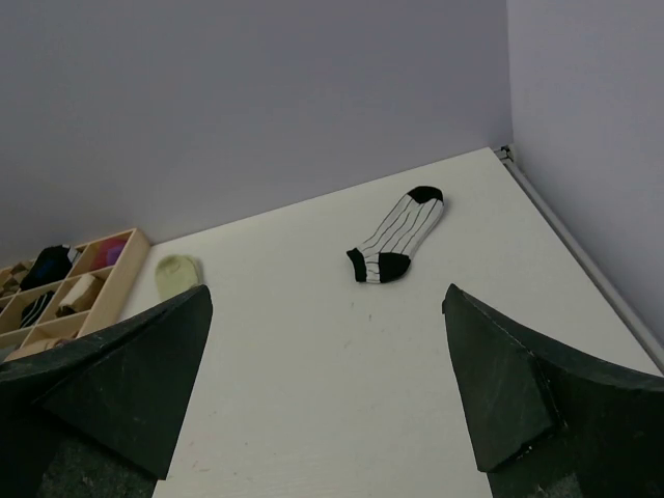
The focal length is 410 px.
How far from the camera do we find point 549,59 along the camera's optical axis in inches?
20.44

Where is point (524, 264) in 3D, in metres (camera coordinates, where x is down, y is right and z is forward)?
(0.022, 0.238, 0.526)

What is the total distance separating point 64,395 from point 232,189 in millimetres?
733

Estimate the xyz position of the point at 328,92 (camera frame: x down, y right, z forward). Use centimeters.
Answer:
(-25.4, -2.0, 67.0)

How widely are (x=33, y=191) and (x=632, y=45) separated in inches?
36.57

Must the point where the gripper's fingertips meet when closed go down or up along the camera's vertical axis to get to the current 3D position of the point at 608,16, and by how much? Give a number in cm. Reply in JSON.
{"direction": "up", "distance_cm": 23.9}

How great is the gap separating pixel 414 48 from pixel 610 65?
1.011 feet

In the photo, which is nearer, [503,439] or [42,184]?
[503,439]

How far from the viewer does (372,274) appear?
1.919 feet

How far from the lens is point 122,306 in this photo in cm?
71.4

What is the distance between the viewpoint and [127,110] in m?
0.67

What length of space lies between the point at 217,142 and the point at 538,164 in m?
0.54

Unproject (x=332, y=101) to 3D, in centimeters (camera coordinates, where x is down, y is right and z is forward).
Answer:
(-24.4, -1.3, 68.0)

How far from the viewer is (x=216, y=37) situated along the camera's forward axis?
606 millimetres

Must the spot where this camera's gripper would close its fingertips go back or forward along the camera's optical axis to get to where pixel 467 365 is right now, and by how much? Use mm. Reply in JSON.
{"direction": "back", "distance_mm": 27}

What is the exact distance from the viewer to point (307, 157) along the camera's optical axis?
0.74m

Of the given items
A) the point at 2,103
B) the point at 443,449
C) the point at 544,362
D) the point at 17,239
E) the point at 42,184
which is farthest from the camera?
the point at 17,239

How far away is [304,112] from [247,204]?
21.8 centimetres

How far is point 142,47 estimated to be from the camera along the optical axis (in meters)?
0.61

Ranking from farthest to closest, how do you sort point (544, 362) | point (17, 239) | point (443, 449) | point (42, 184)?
point (17, 239) > point (42, 184) > point (443, 449) > point (544, 362)

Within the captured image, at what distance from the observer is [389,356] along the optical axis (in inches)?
19.03

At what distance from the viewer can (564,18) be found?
457mm

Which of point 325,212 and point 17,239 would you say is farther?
point 17,239

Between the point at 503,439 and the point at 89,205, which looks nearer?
the point at 503,439

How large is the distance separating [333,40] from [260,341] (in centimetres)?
46.0

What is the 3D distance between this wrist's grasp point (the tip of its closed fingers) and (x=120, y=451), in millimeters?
78

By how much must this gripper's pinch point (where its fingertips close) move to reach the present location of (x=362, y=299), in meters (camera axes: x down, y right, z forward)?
(0.054, 0.036, 0.414)
